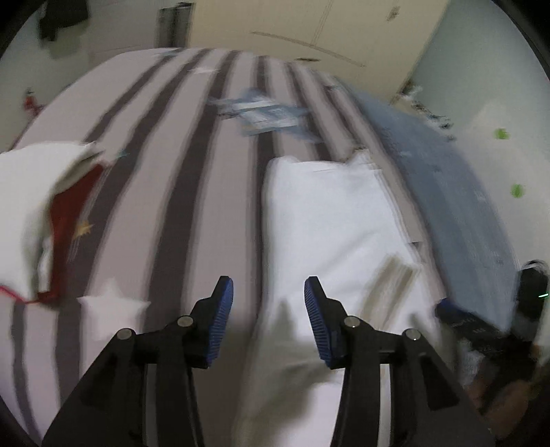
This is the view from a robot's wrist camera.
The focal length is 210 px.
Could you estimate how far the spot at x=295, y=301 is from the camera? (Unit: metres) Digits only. 0.171
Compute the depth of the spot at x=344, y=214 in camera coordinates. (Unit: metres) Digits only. 0.234
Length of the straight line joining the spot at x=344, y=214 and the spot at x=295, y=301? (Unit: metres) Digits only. 0.119
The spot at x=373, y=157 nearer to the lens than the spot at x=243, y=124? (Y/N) N
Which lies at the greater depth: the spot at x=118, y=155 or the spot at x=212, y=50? spot at x=212, y=50
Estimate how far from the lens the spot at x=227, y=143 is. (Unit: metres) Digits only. 0.260
